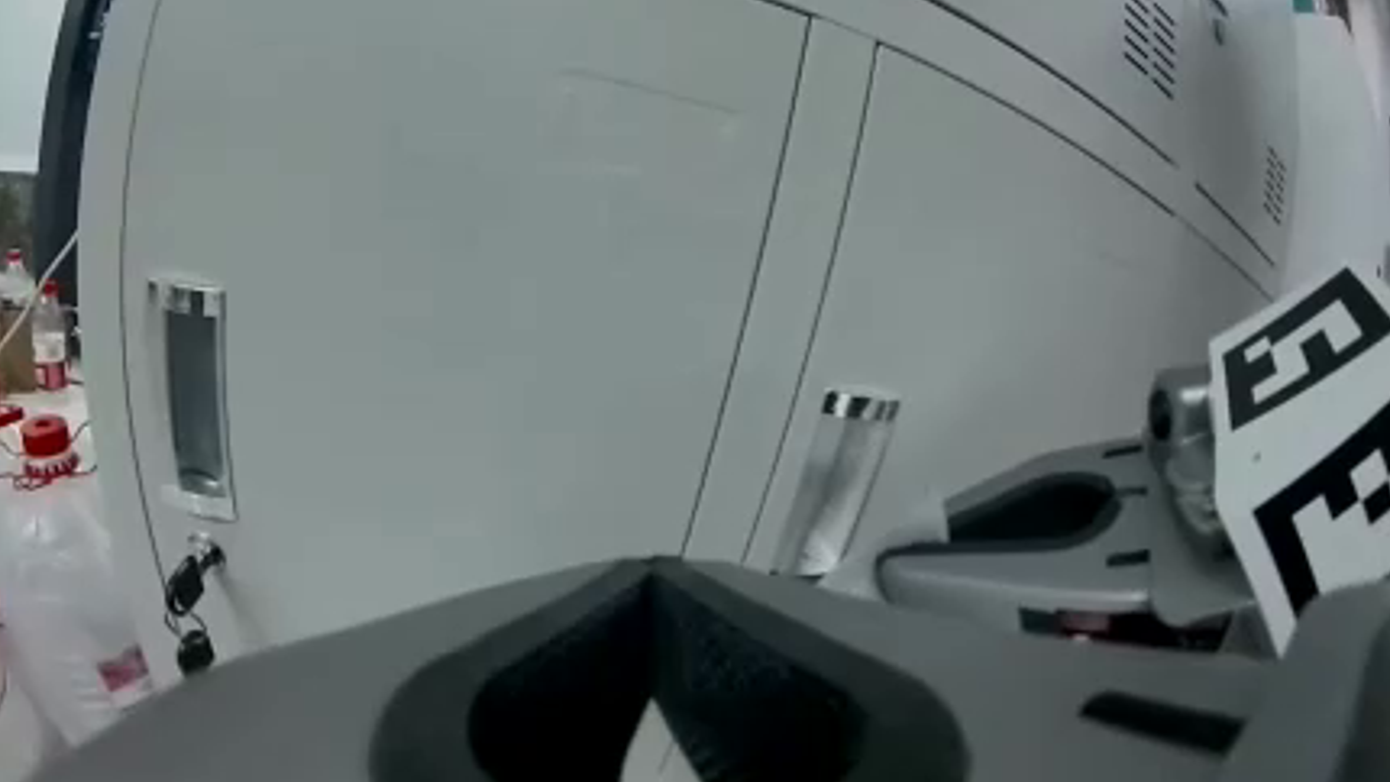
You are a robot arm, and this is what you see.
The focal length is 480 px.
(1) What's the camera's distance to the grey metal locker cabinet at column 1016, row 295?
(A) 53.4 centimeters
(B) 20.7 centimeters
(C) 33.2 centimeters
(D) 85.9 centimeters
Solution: B
